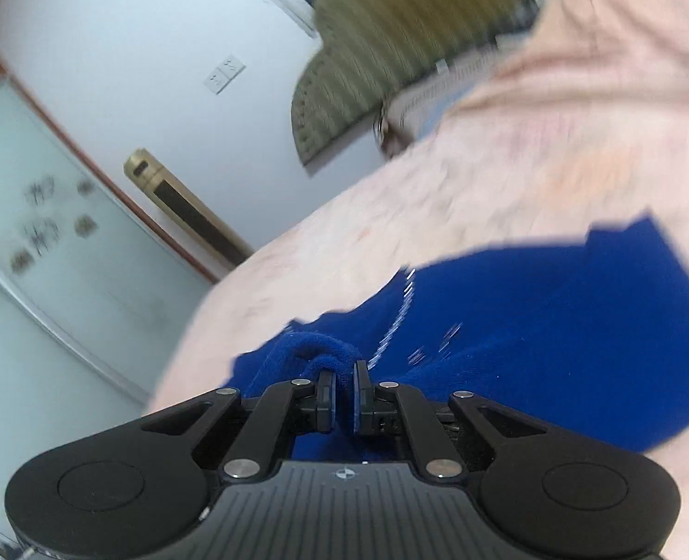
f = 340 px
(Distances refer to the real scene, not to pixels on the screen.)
Q1. How far is point (610, 251) to point (457, 126)? No need to be exact.
A1. Approx. 400 millimeters

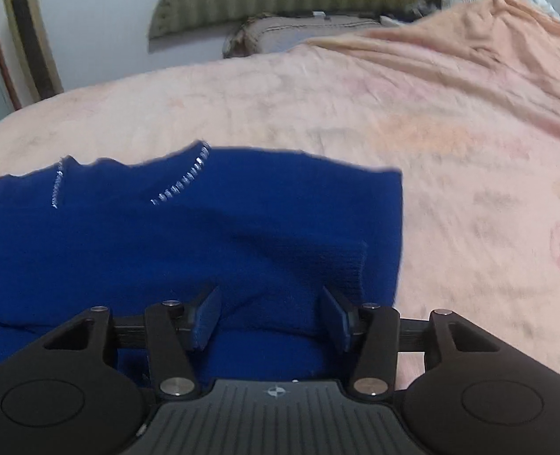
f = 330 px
Q2. How far is point (417, 169) to point (166, 54)? No need to be exact.
A2. Approx. 1280 millimeters

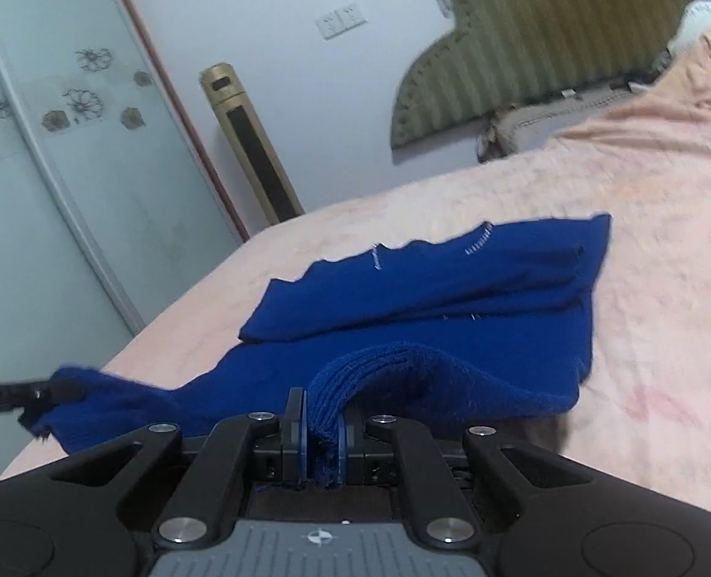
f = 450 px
Q3. How far is point (507, 35) to point (445, 243)? No need to be exact.
A3. Approx. 1196 millimeters

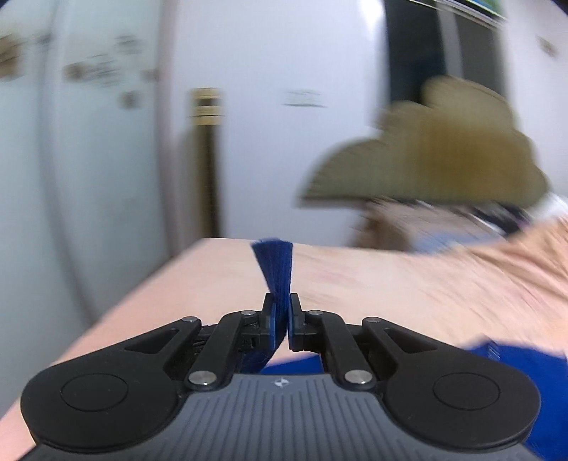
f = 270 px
Q4. How far is point (66, 270) to point (256, 225)? No need to be exact.
A4. Approx. 960 millimeters

